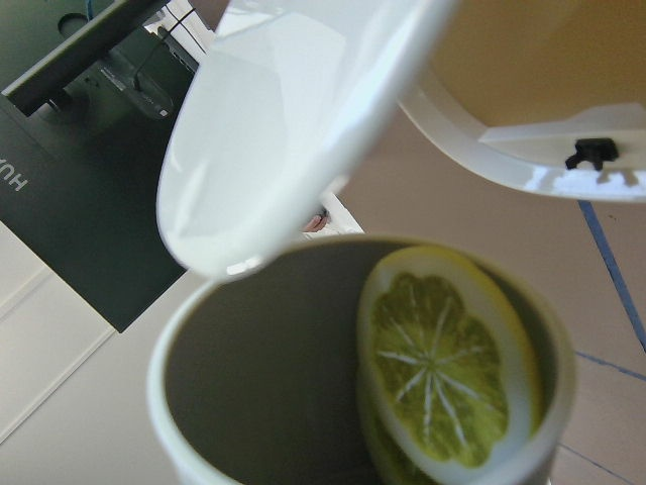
Okay, the point at [304, 313] versus the point at [196, 411]: which one's closer to the camera?
=> the point at [196, 411]
So is the point at [448, 298] further from the camera than 10 in, would you say?
=> no
Check: the point at [313, 208] nearer than 2.5 in to camera?
=> no
Please report the distance between the lens and the point at [401, 359].
=> 4.9 in
What's the range from the camera to the point at [574, 172]?
=> 5.8 in
